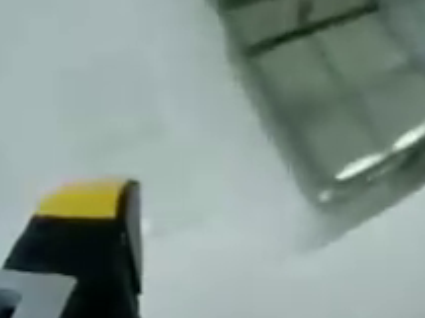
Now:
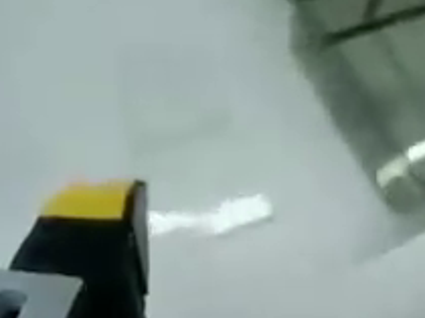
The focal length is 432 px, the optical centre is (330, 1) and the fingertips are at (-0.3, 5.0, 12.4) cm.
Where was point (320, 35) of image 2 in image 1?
[250, 43]
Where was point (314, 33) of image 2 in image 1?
[242, 42]
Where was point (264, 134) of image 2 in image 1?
[198, 140]
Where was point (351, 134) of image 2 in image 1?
[280, 138]
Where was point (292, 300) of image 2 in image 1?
[225, 294]
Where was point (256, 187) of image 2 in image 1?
[190, 189]
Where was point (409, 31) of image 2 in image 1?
[342, 34]
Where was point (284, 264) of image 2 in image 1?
[216, 260]
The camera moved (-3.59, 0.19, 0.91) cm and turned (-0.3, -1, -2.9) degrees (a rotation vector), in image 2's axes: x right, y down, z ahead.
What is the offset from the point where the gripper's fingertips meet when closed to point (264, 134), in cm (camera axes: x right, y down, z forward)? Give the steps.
Match in image 1: (198, 140)
Lens distortion: too large to triangulate
Depth by eye ≈ 20.3 cm
Right of the camera ≈ -3.2 cm
Down from the camera ≈ 6.5 cm
Offset = (right, down, depth) - fingertips = (-3.2, 6.5, 20.3) - (-0.3, 5.0, 12.4) = (-2.9, 1.5, 7.9) cm
Would closing now pinch that exact spot? no
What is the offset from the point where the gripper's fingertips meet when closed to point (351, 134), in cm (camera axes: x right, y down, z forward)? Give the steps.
Match in image 1: (280, 138)
Lens distortion: small
Without the rotation = (280, 138) rotated by (0.3, 1, 2.9) degrees = (281, 133)
Disparity in x = 281 - 351 = -70 px
Pixels from centre = 281 - 330 = -49 px
Depth = (focal length × move right - pixels from centre × move ahead) / disparity = (432 × (-3.59) - (-49) × 0.91) / (-70) = (-1550.88 - (-44.59)) / (-70) = -1506.29 / (-70) = 21.5 cm
Right of the camera ≈ 1.1 cm
Down from the camera ≈ 6.9 cm
Offset = (right, down, depth) - fingertips = (1.1, 6.9, 21.5) - (-0.3, 5.0, 12.4) = (1.4, 1.9, 9.1) cm
Would closing now pinch that exact spot? no
